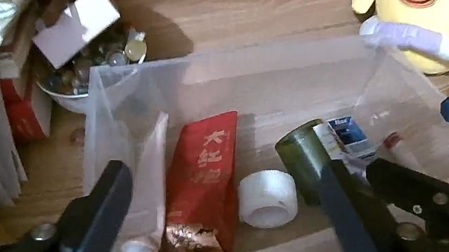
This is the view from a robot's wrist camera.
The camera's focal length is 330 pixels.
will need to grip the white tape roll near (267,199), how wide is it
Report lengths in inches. about 1.5 inches
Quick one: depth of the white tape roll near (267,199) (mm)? about 199 millimetres
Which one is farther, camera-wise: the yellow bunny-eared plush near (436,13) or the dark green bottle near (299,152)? the yellow bunny-eared plush
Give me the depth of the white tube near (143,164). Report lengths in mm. about 231 millimetres
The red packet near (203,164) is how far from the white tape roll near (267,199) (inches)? about 2.3 inches
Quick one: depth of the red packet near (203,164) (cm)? about 23.7 centimetres
